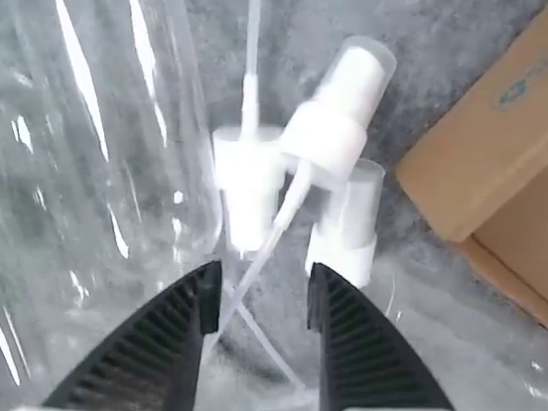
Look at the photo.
which one is more distant point <57, 81> or point <241, 342> Point <241, 342>.
closer to camera: point <242, 354> or point <369, 204>? Point <369, 204>.
I want to know how far point <382, 71> is from point <145, 201>. Round it. 9 cm.
How far is point <285, 62> from me, looking through this camera? Round it. 15 cm.
Straight-line distance, point <285, 62> to point <241, 342>? Round it. 11 cm.
How far back from the lens is point <145, 201>? Round it. 16 cm.
From where this photo was taken, how far away is point <382, 71>? Round it. 14 cm.
Report the point-to-point distance between point <369, 204> and point <57, 81>. Round it. 11 cm.
